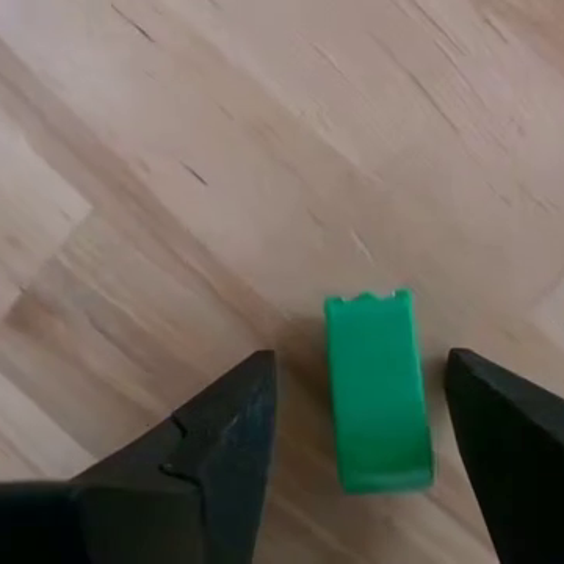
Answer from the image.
Input: Estimate the actual length of the small green stapler.
Options: 38 millimetres | 60 millimetres
Output: 38 millimetres
Input: Could you tell me the width of the small green stapler?
Output: 17 millimetres
Input: the depth at the small green stapler?
Options: 38 millimetres | 60 millimetres | 152 millimetres | 95 millimetres
Output: 95 millimetres
